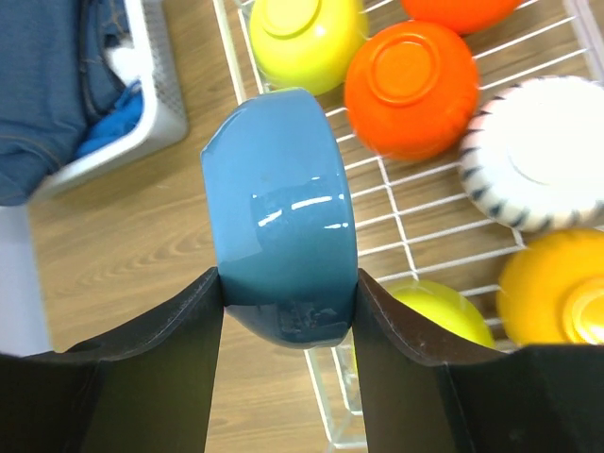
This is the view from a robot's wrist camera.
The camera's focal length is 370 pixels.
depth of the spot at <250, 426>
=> 41.6cm.
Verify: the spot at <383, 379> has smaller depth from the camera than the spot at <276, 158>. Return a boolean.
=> True
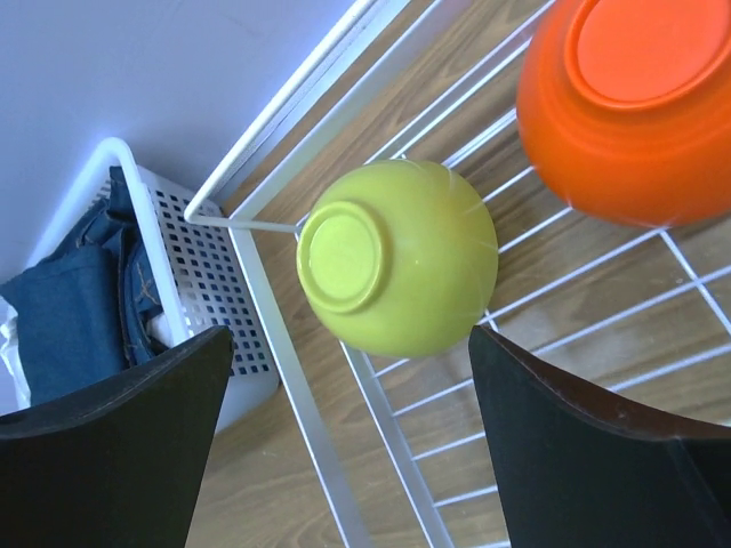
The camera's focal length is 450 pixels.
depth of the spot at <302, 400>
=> 22.9cm.
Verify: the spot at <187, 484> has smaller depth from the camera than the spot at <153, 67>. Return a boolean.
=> True
